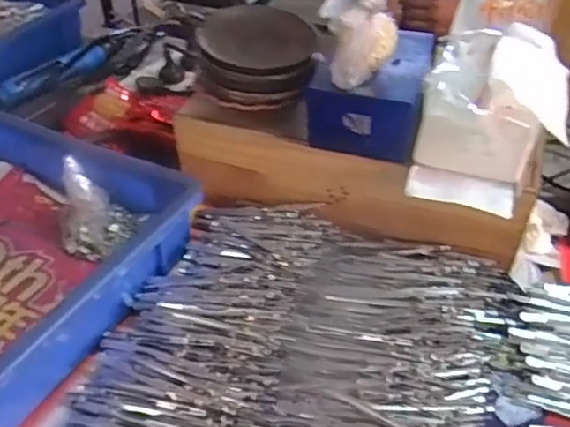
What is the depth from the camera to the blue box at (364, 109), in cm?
53.3
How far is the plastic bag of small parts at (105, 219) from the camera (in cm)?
55.1
